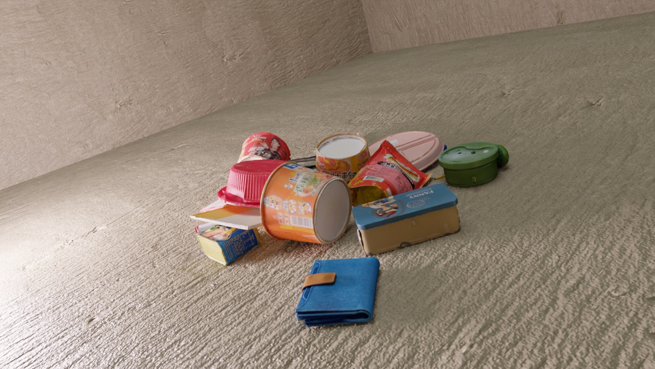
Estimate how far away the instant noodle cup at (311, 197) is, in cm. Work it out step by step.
Edges: (260, 204), (351, 204)
Actual size ≈ 16.7 cm
Size in pixels = 351 - 260 = 91 px
Focal length ≈ 470 px
Distance = focal length · actual size / size in pixels = 470 · 16.7 / 91 = 86.3 cm
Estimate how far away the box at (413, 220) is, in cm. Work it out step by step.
Edges: (357, 233), (457, 204)
Actual size ≈ 17.5 cm
Size in pixels = √((457 - 357)² + (233 - 204)²) = 104 px
Distance = focal length · actual size / size in pixels = 470 · 17.5 / 104 = 79.1 cm
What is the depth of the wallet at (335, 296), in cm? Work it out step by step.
Edges: (301, 293), (375, 293)
Actual size ≈ 10.6 cm
Size in pixels = 375 - 301 = 74 px
Distance = focal length · actual size / size in pixels = 470 · 10.6 / 74 = 67.3 cm
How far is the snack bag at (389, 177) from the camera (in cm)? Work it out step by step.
Edges: (399, 152), (353, 206)
Actual size ≈ 14.1 cm
Size in pixels = √((399 - 353)² + (206 - 152)²) = 71 px
Distance = focal length · actual size / size in pixels = 470 · 14.1 / 71 = 93.3 cm
